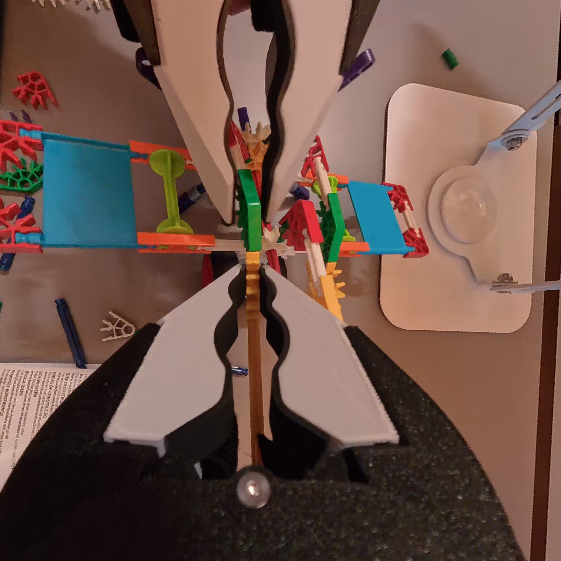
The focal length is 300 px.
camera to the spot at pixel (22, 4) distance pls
21.3 centimeters
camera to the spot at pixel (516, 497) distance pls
30.9 centimeters
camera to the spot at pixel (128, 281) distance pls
22.0 centimeters
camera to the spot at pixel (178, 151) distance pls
15.7 centimeters
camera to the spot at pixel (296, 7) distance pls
10.3 centimeters
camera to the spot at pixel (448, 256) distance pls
30.0 centimeters
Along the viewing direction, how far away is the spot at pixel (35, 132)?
13.4 centimeters
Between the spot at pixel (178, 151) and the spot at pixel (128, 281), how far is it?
11.3 centimeters
